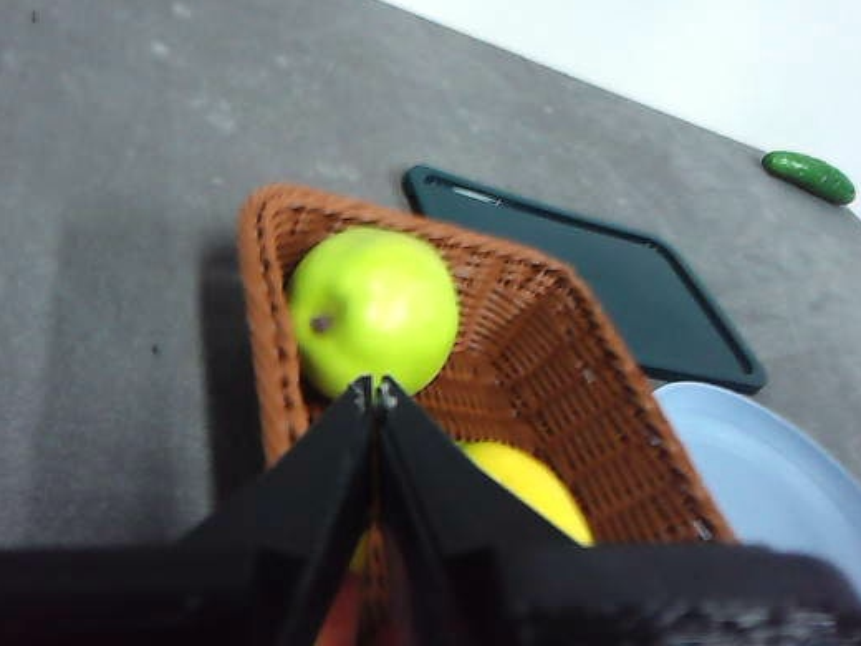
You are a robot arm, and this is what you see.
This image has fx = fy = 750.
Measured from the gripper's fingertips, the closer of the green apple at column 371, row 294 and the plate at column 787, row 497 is the green apple.
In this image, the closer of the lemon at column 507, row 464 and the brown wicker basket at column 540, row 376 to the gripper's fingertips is the lemon.
